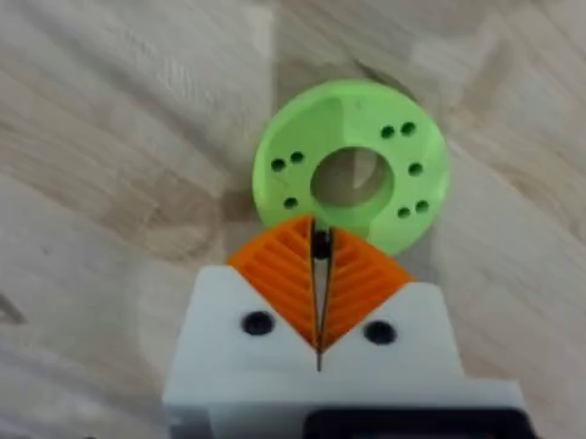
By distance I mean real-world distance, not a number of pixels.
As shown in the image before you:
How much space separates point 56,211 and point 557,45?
0.243 meters

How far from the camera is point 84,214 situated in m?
0.218

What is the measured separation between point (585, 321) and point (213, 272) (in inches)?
9.11

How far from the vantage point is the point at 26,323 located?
0.803 ft

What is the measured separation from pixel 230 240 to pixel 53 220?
0.279ft

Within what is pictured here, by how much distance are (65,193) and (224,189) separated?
2.91 inches

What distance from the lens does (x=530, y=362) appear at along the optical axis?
27.7cm

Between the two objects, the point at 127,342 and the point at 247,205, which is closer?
the point at 247,205

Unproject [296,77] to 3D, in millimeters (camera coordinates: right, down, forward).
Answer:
(1, -63, 195)

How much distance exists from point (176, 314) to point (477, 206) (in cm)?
17.0

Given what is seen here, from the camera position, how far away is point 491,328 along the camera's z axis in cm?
26.3

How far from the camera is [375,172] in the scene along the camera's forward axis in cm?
21.1

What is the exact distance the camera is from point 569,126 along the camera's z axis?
0.692 ft

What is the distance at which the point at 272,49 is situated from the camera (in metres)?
0.190

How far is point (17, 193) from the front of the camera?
212 millimetres

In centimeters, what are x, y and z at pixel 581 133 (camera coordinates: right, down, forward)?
(14.1, -4.2, 21.3)

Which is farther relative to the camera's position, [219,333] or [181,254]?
[181,254]

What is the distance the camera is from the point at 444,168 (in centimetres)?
19.6

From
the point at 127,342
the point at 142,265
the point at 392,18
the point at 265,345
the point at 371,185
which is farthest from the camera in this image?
the point at 127,342

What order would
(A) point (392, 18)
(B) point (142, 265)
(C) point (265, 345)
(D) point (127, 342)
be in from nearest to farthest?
1. (C) point (265, 345)
2. (A) point (392, 18)
3. (B) point (142, 265)
4. (D) point (127, 342)

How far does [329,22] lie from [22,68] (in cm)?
13.0

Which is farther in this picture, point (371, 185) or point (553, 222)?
point (553, 222)

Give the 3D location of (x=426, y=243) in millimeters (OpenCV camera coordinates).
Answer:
(71, 13, 235)
